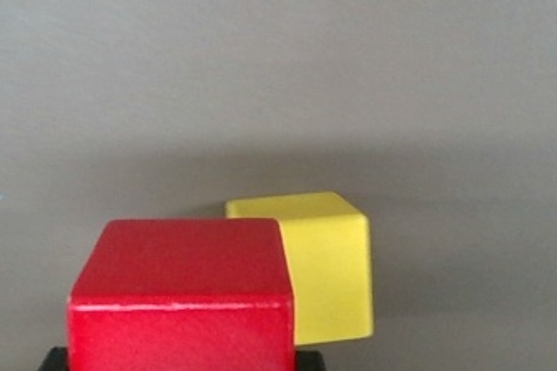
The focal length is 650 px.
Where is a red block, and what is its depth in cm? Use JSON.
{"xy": [180, 303], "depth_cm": 14.1}
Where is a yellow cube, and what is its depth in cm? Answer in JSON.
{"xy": [325, 232], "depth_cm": 24.3}
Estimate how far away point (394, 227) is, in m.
0.294
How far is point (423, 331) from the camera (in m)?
0.301
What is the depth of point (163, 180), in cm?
28.4
